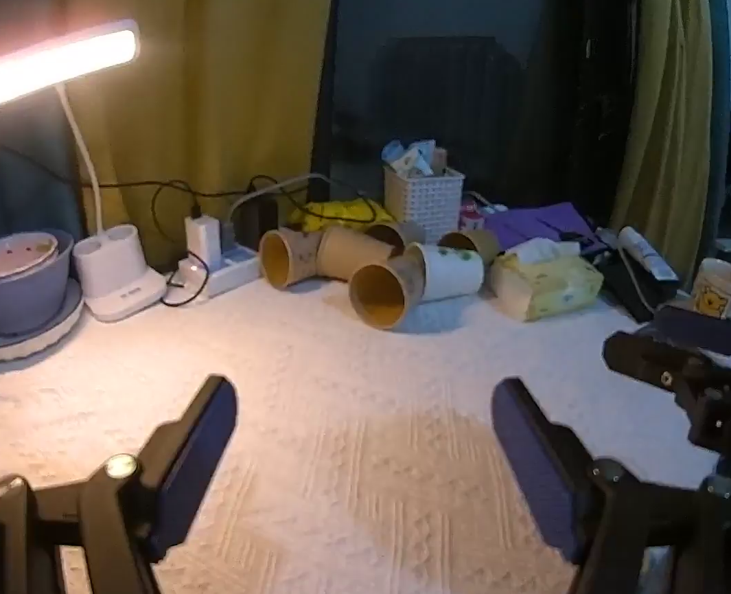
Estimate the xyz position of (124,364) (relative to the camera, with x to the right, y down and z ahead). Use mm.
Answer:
(-235, 68, 359)

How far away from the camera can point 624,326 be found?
1.497ft

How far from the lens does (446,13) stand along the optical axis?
0.742 meters

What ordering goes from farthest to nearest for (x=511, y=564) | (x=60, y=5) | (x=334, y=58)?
1. (x=334, y=58)
2. (x=60, y=5)
3. (x=511, y=564)

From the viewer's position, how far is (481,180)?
104.1 centimetres

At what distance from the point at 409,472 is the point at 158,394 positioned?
0.223 meters

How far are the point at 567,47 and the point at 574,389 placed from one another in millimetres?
1063

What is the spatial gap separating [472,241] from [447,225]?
121 mm

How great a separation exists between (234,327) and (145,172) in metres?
0.232

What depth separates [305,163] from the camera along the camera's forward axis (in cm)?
57.4

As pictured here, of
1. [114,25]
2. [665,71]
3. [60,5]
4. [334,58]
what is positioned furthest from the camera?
[665,71]

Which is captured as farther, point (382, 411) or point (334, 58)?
point (334, 58)

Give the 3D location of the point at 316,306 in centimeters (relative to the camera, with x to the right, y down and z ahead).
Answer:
(-5.8, 1.1, 48.9)

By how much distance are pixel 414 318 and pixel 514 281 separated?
12.7 cm

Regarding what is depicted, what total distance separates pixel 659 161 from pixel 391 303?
94.7 centimetres

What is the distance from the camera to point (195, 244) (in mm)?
494

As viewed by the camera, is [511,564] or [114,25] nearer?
[511,564]

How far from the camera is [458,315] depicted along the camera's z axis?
480 mm

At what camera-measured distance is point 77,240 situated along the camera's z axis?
1.426 feet

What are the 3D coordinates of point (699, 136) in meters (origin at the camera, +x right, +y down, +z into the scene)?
(0.919, -0.422, 0.818)

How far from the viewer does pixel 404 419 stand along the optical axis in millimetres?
336

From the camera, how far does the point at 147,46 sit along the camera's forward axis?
0.380 meters

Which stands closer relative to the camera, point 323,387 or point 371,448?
point 371,448
